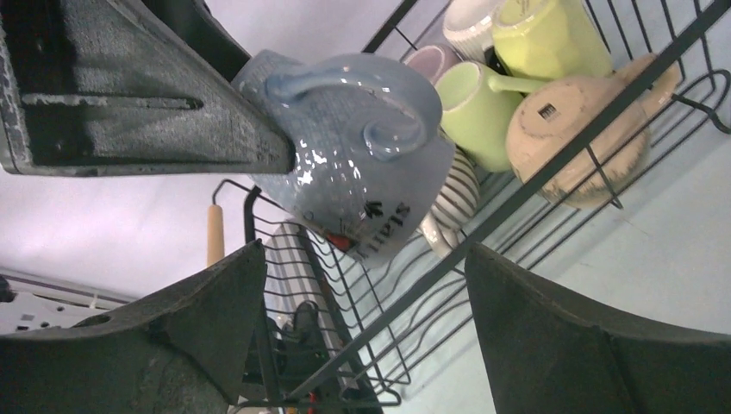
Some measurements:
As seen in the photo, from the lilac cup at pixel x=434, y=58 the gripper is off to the left.
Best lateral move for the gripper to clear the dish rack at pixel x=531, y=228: left.
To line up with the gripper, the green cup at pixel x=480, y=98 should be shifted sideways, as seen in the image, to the left.
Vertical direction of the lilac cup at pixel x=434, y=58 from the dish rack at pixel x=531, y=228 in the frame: up
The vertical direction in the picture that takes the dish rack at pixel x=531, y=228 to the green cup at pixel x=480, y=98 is up.
